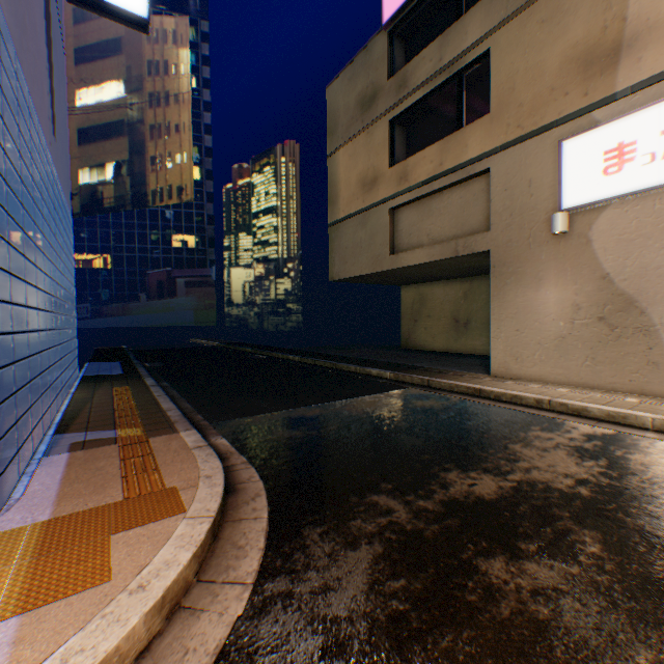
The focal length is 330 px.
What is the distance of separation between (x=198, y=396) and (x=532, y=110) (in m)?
10.2

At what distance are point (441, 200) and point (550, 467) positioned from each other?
8.50 metres

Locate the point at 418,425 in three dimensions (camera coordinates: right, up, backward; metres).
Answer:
(1.39, -1.50, -5.32)

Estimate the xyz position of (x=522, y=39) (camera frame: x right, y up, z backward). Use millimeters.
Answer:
(4478, 6869, -7809)

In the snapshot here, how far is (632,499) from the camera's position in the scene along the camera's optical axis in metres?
3.08

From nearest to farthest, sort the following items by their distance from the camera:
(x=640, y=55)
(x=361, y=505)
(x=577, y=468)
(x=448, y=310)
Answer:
(x=361, y=505), (x=577, y=468), (x=640, y=55), (x=448, y=310)

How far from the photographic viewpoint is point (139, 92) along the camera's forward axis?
2575 cm

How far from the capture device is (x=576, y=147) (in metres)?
6.79

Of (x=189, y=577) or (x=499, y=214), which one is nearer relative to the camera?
(x=189, y=577)

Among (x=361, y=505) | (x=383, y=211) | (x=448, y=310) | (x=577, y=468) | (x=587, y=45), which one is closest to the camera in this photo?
(x=361, y=505)

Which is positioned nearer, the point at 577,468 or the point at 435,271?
the point at 577,468

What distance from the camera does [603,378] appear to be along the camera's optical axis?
672cm

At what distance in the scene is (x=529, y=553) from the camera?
240 cm

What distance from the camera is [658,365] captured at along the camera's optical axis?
19.8 feet

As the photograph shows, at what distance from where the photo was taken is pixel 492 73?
843cm

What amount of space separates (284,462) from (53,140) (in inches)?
289

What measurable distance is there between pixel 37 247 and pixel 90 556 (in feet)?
13.4

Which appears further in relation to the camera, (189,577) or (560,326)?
(560,326)

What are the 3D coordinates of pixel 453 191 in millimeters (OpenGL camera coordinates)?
(3592, 4142, -9781)

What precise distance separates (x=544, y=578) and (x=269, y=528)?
6.51 ft

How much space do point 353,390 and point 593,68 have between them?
27.4ft

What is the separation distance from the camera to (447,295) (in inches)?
591
